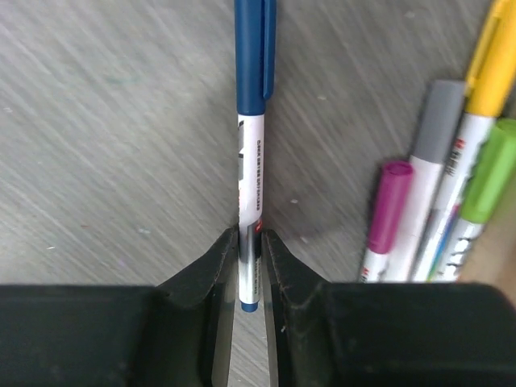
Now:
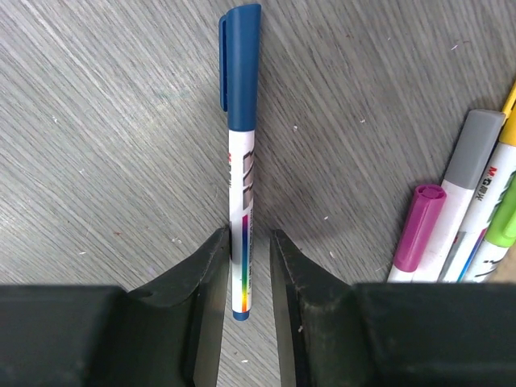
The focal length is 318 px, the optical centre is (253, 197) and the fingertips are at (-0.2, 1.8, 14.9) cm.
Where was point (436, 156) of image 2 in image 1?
[402, 131]
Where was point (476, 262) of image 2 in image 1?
[450, 240]
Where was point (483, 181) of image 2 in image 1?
[451, 155]
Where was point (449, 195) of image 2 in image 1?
[417, 171]
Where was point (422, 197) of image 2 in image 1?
[390, 175]
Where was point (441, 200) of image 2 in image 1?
[409, 176]
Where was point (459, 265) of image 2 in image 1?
[434, 244]
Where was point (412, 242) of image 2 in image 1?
[384, 222]
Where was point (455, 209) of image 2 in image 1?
[425, 185]
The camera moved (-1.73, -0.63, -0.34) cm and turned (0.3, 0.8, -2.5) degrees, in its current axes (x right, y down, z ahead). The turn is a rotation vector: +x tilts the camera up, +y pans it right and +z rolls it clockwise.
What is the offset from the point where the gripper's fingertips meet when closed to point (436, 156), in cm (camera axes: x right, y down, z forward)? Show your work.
Match in image 1: (402, 131)
Lens distortion: small
Without the rotation = (402, 131) rotated by (-0.3, -0.8, 2.5) degrees = (399, 140)
Parallax in x = 399 − 436 = -37 px
Pixels from centre = 399 − 253 = 146 px
Depth = (focal length × move right − pixels from centre × move ahead) / parallax = (318 × (-1.73) − 146 × (-0.34)) / (-37) = (-550.14 − (-49.64)) / (-37) = -500.5 / (-37) = 13.5 cm
Right of the camera = (x − centre x) × depth / focal length = (436 − 253) × 13.5 / 318 = 7.8 cm
Down from the camera = (y − centre y) × depth / focal length = (156 − 197) × 13.5 / 318 = -1.7 cm
Offset = (right, down, depth) − fingertips = (7.8, -1.7, 13.5) − (-0.2, 1.8, 14.9) = (8.0, -3.5, -1.4) cm
Between the fingers? no
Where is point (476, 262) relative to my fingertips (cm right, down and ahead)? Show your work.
Match in image 1: (450, 240)
Lens distortion: small
Without the rotation = (450, 240) rotated by (-0.3, -0.8, 2.5) degrees = (442, 250)
Parallax in x = 442 − 476 = -34 px
Pixels from centre = 442 − 253 = 189 px
Depth = (focal length × move right − pixels from centre × move ahead) / parallax = (318 × (-1.73) − 189 × (-0.34)) / (-34) = (-550.14 − (-64.26)) / (-34) = -485.88 / (-34) = 14.3 cm
Right of the camera ≈ 10.2 cm
Down from the camera ≈ 3.0 cm
Offset = (right, down, depth) − fingertips = (10.2, 3.0, 14.3) − (-0.2, 1.8, 14.9) = (10.4, 1.2, -0.6) cm
Between the fingers? no
